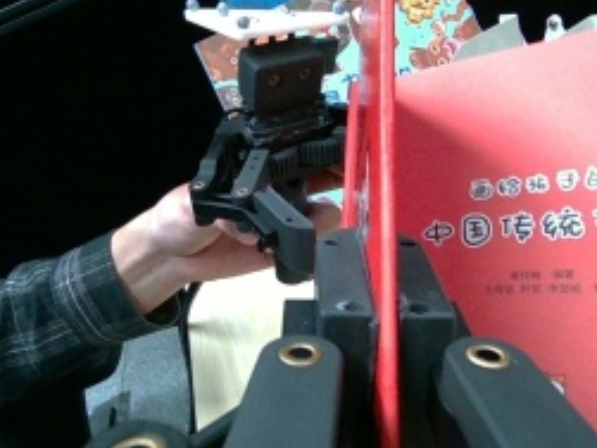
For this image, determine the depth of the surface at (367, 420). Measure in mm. 77
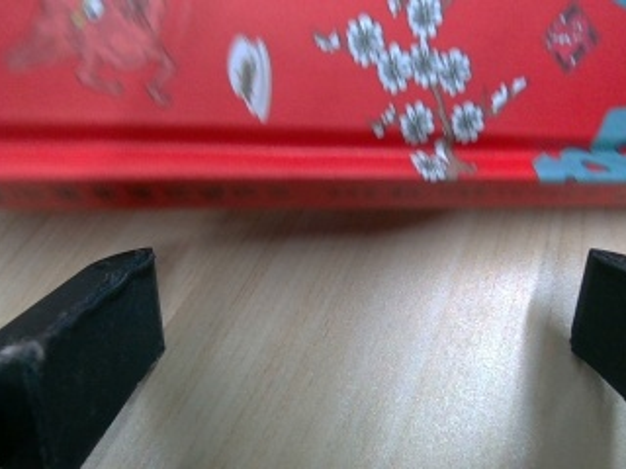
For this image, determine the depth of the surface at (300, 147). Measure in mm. 82
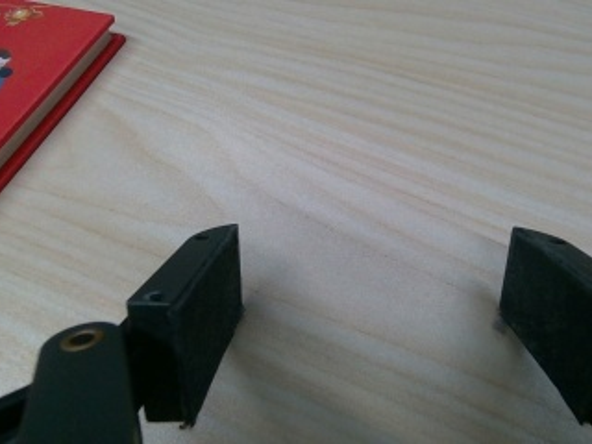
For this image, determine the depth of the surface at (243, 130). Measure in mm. 138
